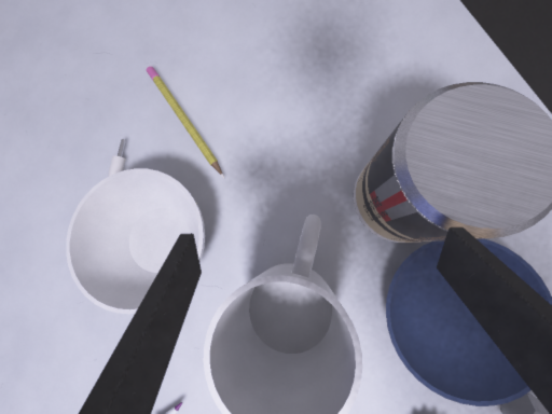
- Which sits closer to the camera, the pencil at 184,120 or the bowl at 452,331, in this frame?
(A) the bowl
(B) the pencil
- A
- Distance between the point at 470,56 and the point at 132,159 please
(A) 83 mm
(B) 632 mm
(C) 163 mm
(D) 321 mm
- D
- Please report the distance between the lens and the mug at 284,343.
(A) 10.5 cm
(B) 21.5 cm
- B
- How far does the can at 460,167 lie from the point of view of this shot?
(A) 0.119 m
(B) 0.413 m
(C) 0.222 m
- A
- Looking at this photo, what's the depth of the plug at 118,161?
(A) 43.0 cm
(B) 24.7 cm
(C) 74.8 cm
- B
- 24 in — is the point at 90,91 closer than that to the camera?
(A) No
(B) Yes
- B
